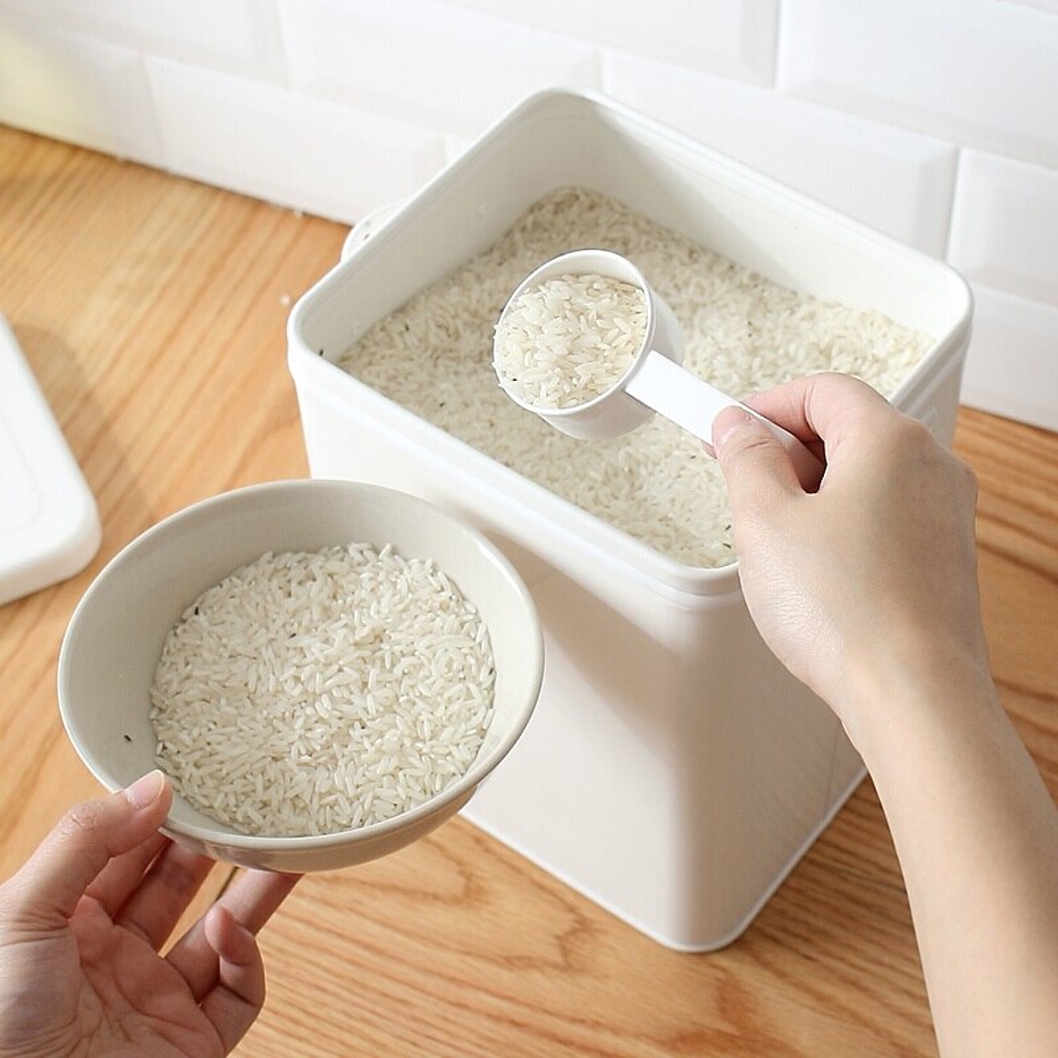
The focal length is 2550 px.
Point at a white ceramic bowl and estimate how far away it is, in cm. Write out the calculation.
Position in the image: (217, 552)
Edges: (58, 671), (534, 615)
Size in the image = √((534 − 58)² + (671 − 615)²) = 479 px
Real size ≈ 15.1 cm
Depth = focal length × real size ÷ size in the image = 2550 × 15.1 ÷ 479 = 80.4 cm
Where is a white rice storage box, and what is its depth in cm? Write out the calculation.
Position in the image: (626, 619)
Edges: (553, 97), (692, 950)
Size in the image = √((692 − 553)² + (950 − 97)²) = 864 px
Real size ≈ 28.4 cm
Depth = focal length × real size ÷ size in the image = 2550 × 28.4 ÷ 864 = 83.8 cm
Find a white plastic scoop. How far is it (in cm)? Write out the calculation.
Position in the image: (643, 372)
Edges: (519, 287), (812, 488)
Size in the image = √((812 − 519)² + (488 − 287)²) = 355 px
Real size ≈ 10.9 cm
Depth = focal length × real size ÷ size in the image = 2550 × 10.9 ÷ 355 = 78.3 cm
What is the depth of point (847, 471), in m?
0.703
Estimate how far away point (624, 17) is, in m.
0.973
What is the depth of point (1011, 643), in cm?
94.8
